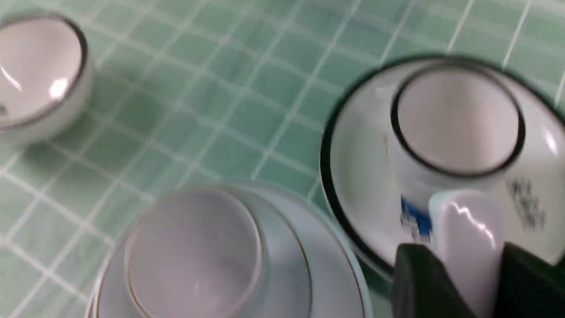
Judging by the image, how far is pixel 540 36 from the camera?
382 mm

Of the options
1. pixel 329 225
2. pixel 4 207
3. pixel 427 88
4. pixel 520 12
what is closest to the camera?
pixel 427 88

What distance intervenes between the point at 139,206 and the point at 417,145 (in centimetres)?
21.2

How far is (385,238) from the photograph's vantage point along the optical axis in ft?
0.97

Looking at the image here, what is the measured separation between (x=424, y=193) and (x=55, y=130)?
0.28m

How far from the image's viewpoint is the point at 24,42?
388mm

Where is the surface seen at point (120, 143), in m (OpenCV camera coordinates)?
(-0.135, -0.013, 0.373)

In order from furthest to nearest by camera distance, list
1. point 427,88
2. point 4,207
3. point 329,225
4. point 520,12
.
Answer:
point 520,12 > point 4,207 > point 329,225 > point 427,88

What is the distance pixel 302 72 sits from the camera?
390 mm

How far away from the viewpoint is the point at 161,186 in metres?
0.35

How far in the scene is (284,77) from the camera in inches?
15.30

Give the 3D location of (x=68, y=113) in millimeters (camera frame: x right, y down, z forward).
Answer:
(-167, -35, 351)

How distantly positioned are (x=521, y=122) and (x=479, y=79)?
39mm

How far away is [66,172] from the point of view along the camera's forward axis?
1.194 ft

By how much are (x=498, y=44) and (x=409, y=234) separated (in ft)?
0.64

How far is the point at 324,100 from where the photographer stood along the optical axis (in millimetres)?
375

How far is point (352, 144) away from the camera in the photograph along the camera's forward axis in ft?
1.10

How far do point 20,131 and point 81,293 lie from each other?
13.2 centimetres

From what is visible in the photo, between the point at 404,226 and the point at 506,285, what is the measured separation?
21.0cm

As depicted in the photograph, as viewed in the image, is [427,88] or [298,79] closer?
[427,88]

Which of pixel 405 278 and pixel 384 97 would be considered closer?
pixel 405 278

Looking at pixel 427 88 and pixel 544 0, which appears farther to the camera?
pixel 544 0

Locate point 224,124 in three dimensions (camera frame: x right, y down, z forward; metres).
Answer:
(-0.049, -0.029, 0.372)
